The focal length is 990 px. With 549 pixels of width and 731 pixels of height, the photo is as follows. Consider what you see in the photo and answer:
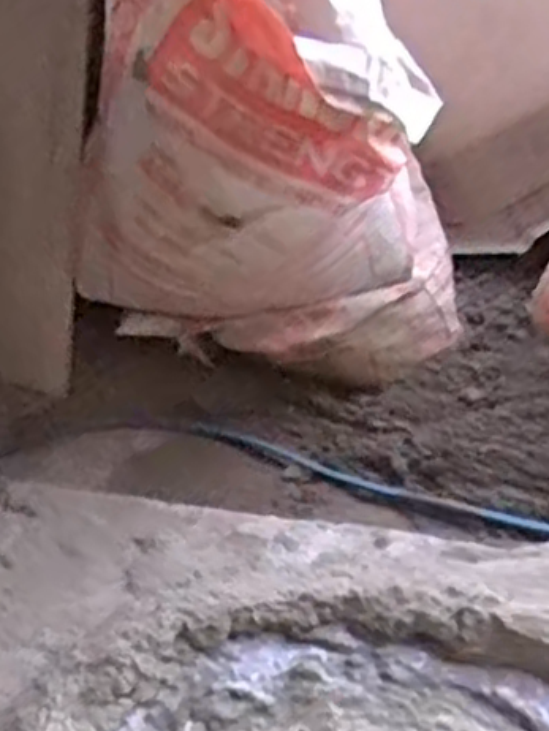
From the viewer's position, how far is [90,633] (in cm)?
85.3

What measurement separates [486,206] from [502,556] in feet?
1.482

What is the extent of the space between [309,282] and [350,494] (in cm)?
21.3

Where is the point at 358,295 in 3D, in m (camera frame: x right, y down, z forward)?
(0.085, -0.069, 1.023)

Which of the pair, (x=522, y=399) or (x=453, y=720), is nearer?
(x=453, y=720)

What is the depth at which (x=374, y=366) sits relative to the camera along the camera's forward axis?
1.050 m

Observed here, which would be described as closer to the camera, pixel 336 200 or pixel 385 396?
pixel 336 200

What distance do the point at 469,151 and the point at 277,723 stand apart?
2.232 feet

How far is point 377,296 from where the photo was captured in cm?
103.5

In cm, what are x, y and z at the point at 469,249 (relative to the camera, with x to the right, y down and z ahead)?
(22.7, -13.3, 118.8)

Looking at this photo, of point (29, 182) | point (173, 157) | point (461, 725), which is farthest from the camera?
point (29, 182)

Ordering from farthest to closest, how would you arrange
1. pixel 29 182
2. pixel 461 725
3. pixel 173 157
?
1. pixel 29 182
2. pixel 173 157
3. pixel 461 725

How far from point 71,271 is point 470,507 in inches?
18.86

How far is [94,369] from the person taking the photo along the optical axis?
109.1 centimetres

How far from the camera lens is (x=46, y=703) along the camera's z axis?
772mm

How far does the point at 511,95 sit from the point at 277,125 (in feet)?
1.163

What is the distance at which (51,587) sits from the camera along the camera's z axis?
2.940 ft

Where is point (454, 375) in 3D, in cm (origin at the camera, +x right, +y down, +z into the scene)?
(18.9, 1.2, 104.9)

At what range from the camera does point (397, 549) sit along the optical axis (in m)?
0.887

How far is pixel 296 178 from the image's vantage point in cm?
89.5

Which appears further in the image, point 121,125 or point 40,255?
point 40,255

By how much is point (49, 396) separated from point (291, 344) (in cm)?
27.5

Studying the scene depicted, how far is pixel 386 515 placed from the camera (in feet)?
3.160
